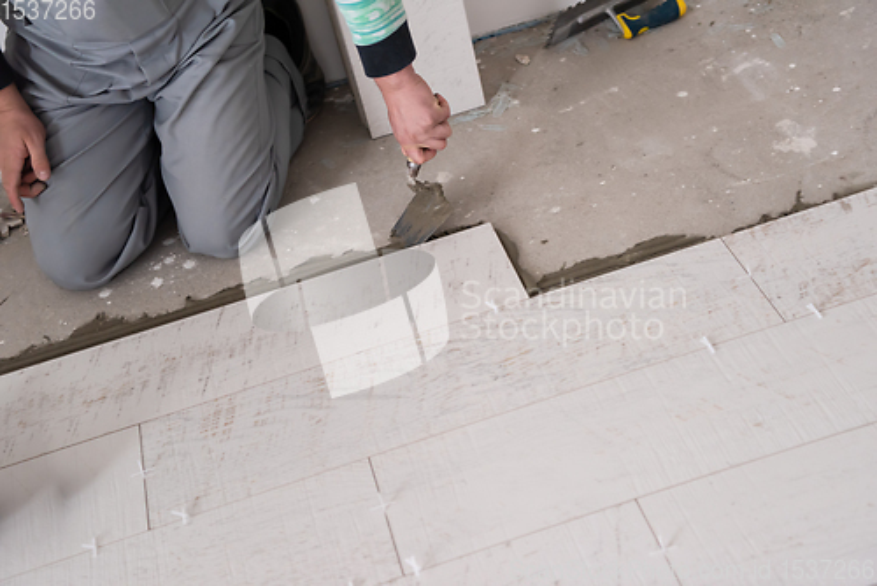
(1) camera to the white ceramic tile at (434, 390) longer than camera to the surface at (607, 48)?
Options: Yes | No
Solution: No
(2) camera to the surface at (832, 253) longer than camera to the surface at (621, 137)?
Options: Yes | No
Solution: No
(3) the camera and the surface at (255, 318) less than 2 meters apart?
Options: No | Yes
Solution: Yes
